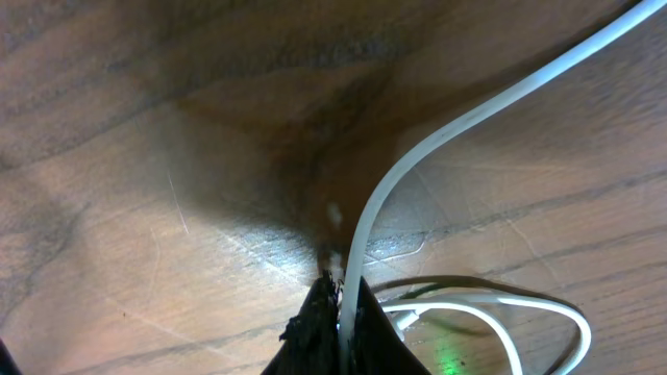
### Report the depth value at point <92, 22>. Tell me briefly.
I'd estimate 6.1 centimetres.

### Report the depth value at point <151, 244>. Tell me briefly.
I'd estimate 9.0 centimetres.

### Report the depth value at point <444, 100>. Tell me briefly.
I'd estimate 7.1 centimetres.

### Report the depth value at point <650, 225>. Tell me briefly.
I'd estimate 9.1 centimetres.

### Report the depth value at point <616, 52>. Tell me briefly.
I'd estimate 6.6 centimetres.

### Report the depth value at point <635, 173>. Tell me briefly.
I'd estimate 8.2 centimetres.

